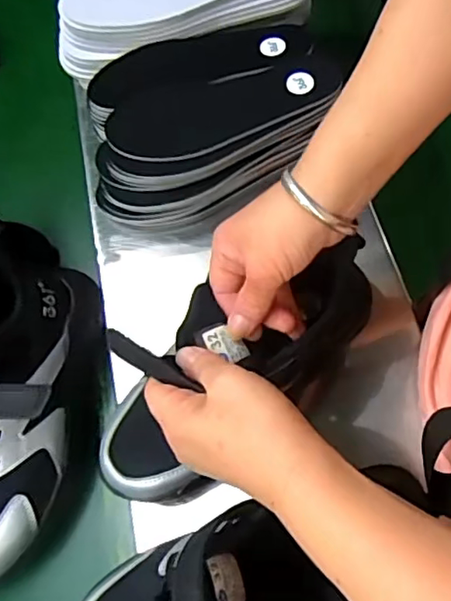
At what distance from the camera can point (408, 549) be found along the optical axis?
236mm

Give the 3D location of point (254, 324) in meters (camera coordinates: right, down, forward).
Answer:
(0.022, 0.013, 0.348)

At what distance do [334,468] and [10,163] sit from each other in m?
0.490

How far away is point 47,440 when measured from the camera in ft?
1.380

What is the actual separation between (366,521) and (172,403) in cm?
11.8

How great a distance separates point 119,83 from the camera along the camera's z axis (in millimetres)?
494

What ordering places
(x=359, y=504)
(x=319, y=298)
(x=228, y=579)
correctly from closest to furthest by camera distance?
(x=359, y=504) < (x=228, y=579) < (x=319, y=298)

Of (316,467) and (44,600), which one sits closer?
(316,467)

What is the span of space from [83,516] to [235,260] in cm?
23.3

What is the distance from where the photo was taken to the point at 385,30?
0.276 metres

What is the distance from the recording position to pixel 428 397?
345 millimetres

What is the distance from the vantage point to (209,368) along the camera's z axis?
313 millimetres

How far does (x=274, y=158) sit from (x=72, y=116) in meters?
0.241

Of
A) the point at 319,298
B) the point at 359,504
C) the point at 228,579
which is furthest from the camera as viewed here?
the point at 319,298

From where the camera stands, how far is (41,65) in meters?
0.641

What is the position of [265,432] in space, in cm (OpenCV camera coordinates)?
(2.2, 6.1, 27.4)

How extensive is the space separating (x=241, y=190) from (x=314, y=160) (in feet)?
0.646

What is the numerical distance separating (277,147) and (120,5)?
0.690 feet

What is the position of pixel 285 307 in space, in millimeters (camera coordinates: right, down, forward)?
(43, 3, 369)

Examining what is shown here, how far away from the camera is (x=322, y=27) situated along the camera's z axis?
1.530m

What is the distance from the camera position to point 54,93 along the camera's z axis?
62.1 cm

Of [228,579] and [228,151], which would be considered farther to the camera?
[228,151]

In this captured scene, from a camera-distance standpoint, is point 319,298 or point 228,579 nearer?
point 228,579
